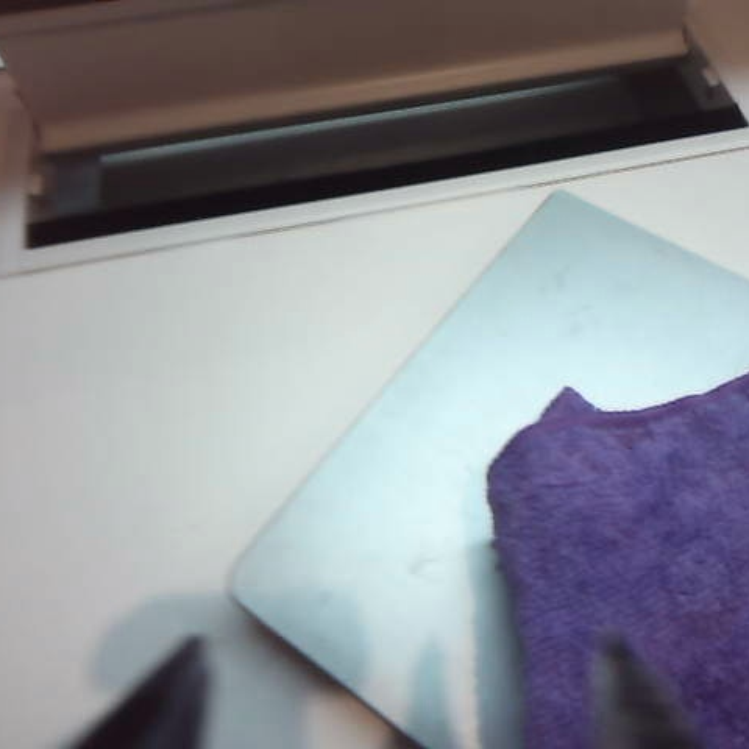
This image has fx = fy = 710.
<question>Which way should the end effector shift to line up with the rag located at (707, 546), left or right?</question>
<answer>I'm going with right.</answer>
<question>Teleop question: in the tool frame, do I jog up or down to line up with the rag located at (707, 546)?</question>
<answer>It's down in the gripper's frame.</answer>
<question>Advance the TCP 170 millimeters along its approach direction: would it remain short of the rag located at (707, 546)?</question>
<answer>nope</answer>
